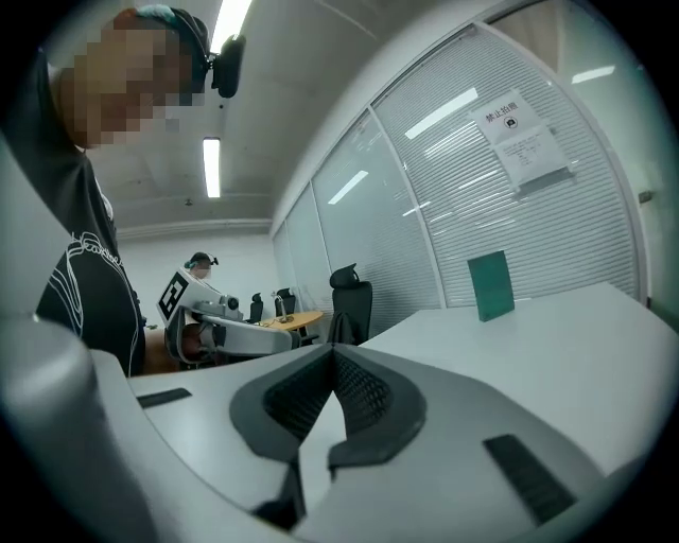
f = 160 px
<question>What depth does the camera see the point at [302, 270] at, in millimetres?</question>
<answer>2544 millimetres</answer>
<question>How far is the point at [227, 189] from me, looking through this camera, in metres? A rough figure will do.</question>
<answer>3.14 metres</answer>
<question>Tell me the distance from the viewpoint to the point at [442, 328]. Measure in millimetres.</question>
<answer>594 millimetres</answer>
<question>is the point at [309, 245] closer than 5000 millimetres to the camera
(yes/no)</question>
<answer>yes</answer>
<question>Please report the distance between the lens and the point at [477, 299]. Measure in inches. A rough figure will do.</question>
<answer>20 inches</answer>
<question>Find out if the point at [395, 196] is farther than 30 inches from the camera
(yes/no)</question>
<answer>yes</answer>
